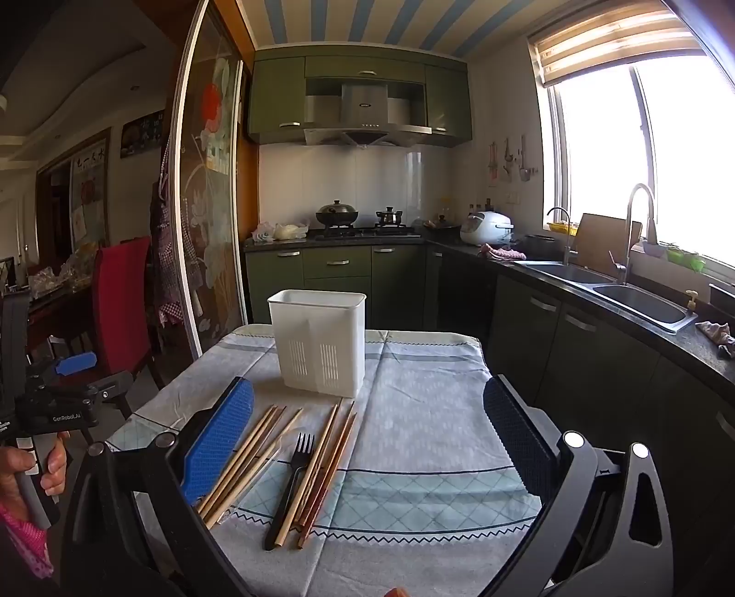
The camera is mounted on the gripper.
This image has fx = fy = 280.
The depth of the point at (379, 121) is 6.1 ft.
The depth of the point at (292, 157) is 7.0 ft.
The depth of the point at (229, 474) is 0.9 ft.
The depth of the point at (388, 454) is 1.1 ft.
The depth of the point at (362, 92) is 5.8 ft.
The depth of the point at (489, 191) is 6.4 ft.
The distance of the point at (229, 474) from the point at (362, 92) is about 7.9 ft.
